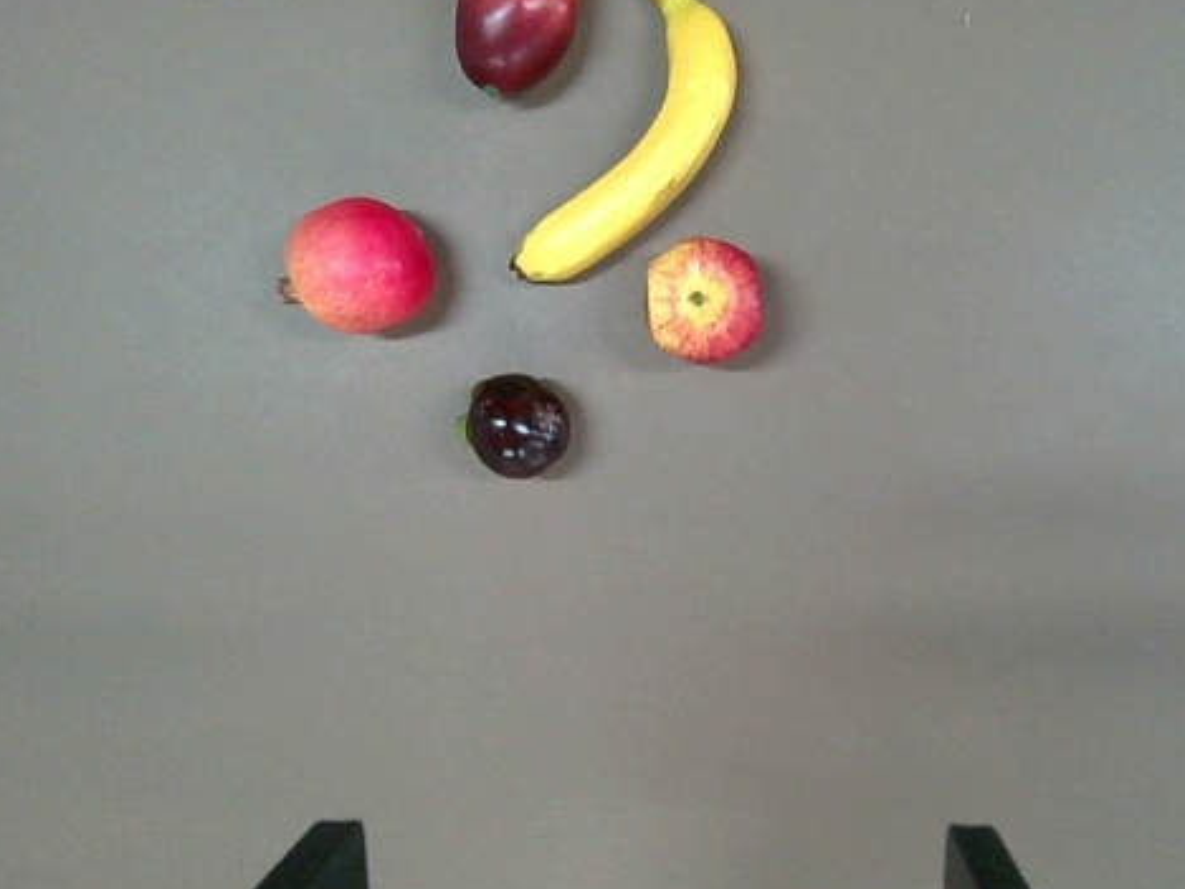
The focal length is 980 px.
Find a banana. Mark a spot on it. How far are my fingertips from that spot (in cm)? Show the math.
Where the fingertips would meet: pixel (655, 875), depth ≈ 16.4 cm
Banana: pixel (667, 158), depth ≈ 54.6 cm
Ahead = object depth - fingertip depth = 54.6 - 16.4 = 38.2 cm
Right of the fingertips ≈ -1.8 cm
Down from the fingertips ≈ -25.5 cm
Distance = √(ahead² + right² + down²) = √(38.2² + (-1.8)² + (-25.5)²) = 46.0 cm
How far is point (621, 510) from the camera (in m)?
0.61
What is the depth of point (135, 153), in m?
0.59
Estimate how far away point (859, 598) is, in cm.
61.3
